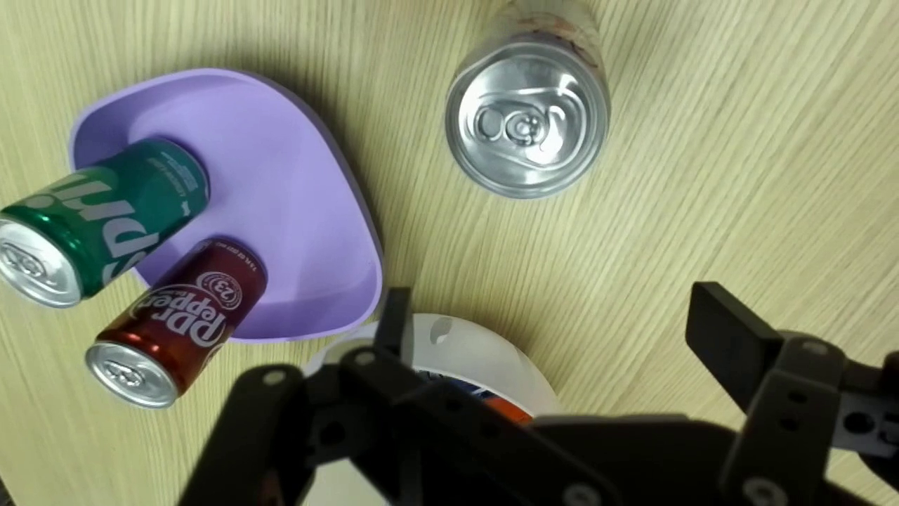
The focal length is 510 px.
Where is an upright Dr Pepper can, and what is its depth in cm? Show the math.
Pixel: (186, 317)
Endpoints: (151, 289), (212, 355)
Span in the image = sqrt((212 - 151)^2 + (355 - 289)^2) = 90 px
True span ≈ 5.3 cm
Depth = focal length * true span / span in the image = 510 * 5.3 / 90 = 30.0 cm
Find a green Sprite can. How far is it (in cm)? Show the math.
Pixel: (119, 211)
Endpoints: (77, 171), (127, 270)
Span in the image = sqrt((127 - 77)^2 + (270 - 171)^2) = 111 px
True span ≈ 5.7 cm
Depth = focal length * true span / span in the image = 510 * 5.7 / 111 = 26.2 cm
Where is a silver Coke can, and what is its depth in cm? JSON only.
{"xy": [526, 126], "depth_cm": 17.0}
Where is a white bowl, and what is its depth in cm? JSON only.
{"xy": [484, 344], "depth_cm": 29.6}
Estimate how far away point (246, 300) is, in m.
0.343
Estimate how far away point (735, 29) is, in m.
0.233
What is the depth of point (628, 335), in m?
0.342
